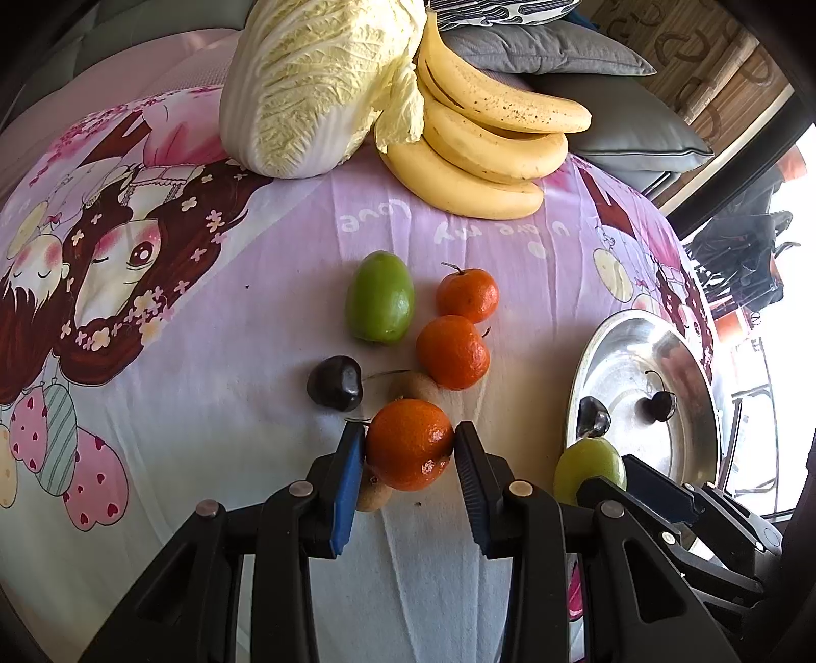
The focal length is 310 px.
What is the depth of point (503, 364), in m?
0.189
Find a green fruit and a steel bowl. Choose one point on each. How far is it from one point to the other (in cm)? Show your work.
Green fruit: pixel (381, 291), depth ≈ 15.1 cm
Steel bowl: pixel (633, 341), depth ≈ 22.1 cm
Gap in the image plane ≈ 21.1 cm
Depth gap = 22.1 − 15.1 = 7.0 cm
Distance = √(gap in the image plane² + depth gap²) = √(21.1² + 7.0²) = 22.2 cm
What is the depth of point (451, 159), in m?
0.193
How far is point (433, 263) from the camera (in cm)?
20.0
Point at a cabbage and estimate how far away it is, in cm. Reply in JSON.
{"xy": [273, 100], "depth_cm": 11.5}
